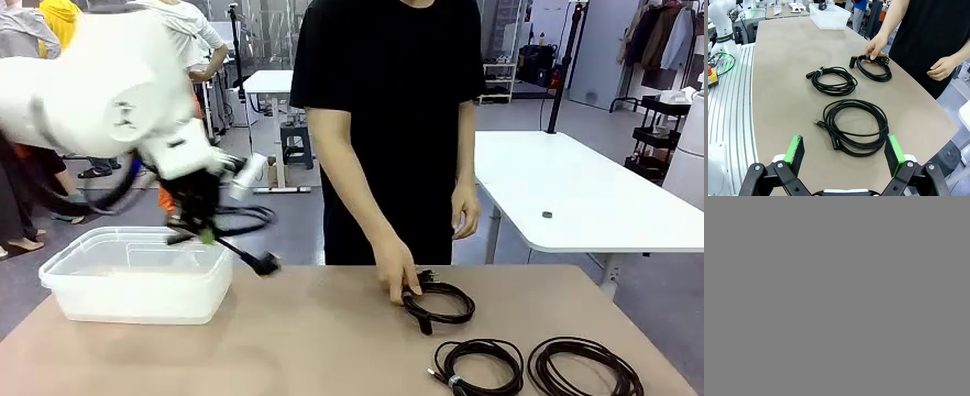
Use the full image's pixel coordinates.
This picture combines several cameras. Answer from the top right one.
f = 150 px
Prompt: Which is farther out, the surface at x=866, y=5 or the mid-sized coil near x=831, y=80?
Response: The surface at x=866, y=5 is the more distant one.

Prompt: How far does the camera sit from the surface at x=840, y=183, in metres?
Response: Depth: 0.252 m.

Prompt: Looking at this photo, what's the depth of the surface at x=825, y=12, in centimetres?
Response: It's 71.7 cm away.

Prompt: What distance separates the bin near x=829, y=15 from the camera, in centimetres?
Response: 74.0 cm or so.

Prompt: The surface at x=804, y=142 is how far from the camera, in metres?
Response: The surface at x=804, y=142 sits about 0.301 m away.

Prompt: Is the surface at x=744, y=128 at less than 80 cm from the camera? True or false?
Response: true

